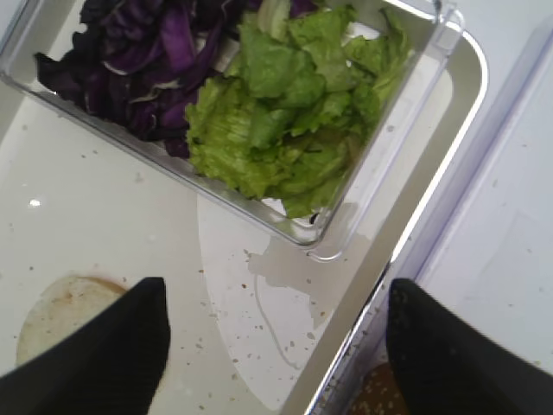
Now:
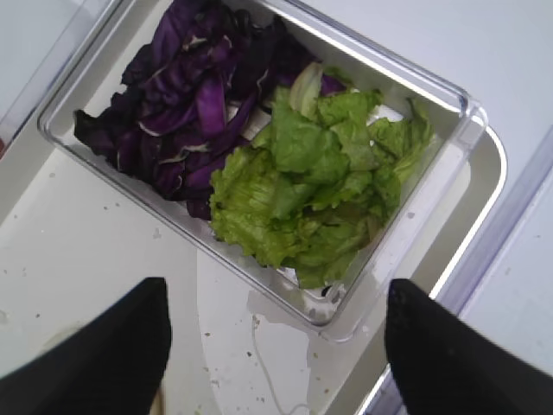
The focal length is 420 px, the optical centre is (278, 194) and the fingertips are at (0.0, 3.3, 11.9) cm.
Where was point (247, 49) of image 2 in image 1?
out of view
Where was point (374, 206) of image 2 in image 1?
[354, 125]
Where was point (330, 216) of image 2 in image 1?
[311, 143]
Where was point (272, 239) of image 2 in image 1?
[254, 169]
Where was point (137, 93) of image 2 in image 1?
[97, 30]
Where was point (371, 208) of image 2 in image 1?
[350, 128]
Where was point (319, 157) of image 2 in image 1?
[293, 79]
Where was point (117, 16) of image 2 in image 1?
out of view
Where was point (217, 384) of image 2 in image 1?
[215, 317]
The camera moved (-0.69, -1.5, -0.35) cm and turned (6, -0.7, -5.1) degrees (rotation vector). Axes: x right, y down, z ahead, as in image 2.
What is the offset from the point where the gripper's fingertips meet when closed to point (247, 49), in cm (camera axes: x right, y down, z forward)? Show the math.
Same point in image 1: out of view, so can't triangulate
Depth by eye ~ 24.7 cm
Right of the camera = (x - centre x) * depth / focal length = (247 - 278) * 24.7 / 420 = -1.8 cm
Down from the camera = (y - centre y) * depth / focal length = (49 - 194) * 24.7 / 420 = -8.5 cm
From the fingertips = (right, down, depth) - fingertips = (-1.8, -8.5, 24.7) - (0.0, 3.3, 11.9) = (-1.8, -11.8, 12.8) cm
If I closed now, would that point be between the fingertips? no
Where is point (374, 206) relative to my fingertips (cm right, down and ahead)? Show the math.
Same point in image 1: (354, 125)
Lens distortion: small
With the camera's turn undone = (354, 125) rotated by (-6, 0.7, 5.1) degrees = (362, 177)
Disparity in y = 177 - 206 = -29 px
Pixels from centre = 177 - 194 = -17 px
Depth = (focal length * move down - pixels from centre * move ahead) / disparity = (420 * (-1.5) - (-17) * (-0.35)) / (-29) = (-630 - 5.95) / (-29) = -635.95 / (-29) = 21.9 cm
Right of the camera = (x - centre x) * depth / focal length = (374 - 278) * 21.9 / 420 = 5.0 cm
Down from the camera = (y - centre y) * depth / focal length = (206 - 194) * 21.9 / 420 = 0.6 cm
From the fingertips = (right, down, depth) - fingertips = (5.0, 0.6, 21.9) - (0.0, 3.3, 11.9) = (5.0, -2.7, 10.0) cm
If I closed now, would that point be between the fingertips? no
